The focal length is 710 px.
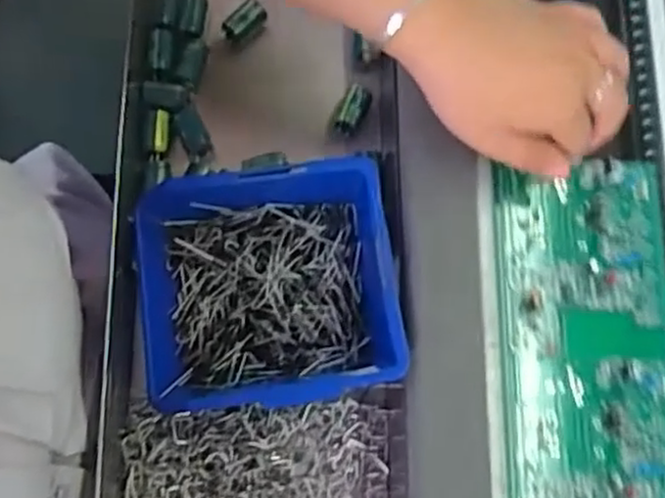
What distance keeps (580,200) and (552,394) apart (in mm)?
109

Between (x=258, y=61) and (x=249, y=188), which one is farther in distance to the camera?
(x=258, y=61)

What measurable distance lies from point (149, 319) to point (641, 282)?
0.885 feet

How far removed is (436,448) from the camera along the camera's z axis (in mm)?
360

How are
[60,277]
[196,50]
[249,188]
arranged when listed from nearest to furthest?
[60,277] → [249,188] → [196,50]

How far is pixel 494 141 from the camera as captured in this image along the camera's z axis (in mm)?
350

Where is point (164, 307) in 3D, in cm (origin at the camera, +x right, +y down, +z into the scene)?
(-9.1, 3.2, 38.3)

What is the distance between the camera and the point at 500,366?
36.6 centimetres

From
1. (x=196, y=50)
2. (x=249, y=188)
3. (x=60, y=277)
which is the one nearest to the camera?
(x=60, y=277)

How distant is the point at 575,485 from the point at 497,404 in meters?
0.057

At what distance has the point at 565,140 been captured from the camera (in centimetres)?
34.9

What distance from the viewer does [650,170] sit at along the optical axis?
40.1cm

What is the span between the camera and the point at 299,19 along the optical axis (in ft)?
1.501

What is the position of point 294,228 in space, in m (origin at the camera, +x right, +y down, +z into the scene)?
(-0.022, -0.012, 0.398)

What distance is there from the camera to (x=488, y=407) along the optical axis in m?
0.358

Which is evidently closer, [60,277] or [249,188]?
[60,277]

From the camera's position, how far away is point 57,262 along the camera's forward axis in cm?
34.4

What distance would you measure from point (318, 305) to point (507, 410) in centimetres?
11.5

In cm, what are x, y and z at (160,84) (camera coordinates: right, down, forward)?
(-10.5, -10.0, 42.8)

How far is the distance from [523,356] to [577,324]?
0.036 metres

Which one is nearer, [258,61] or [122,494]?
[122,494]

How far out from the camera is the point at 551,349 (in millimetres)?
376

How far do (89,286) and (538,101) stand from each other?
11.18 inches
